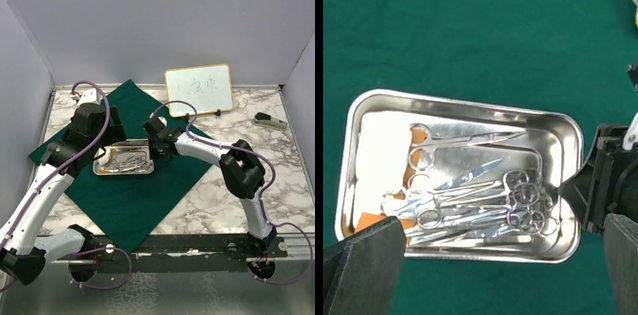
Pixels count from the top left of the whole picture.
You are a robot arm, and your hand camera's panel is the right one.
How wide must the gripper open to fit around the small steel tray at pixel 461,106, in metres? Something like 0.229 m.
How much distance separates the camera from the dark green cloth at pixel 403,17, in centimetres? It's roughly 42.7 cm from the lens.
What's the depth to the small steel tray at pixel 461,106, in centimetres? 42.4 cm.
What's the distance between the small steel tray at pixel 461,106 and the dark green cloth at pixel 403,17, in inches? About 4.8 in apart.
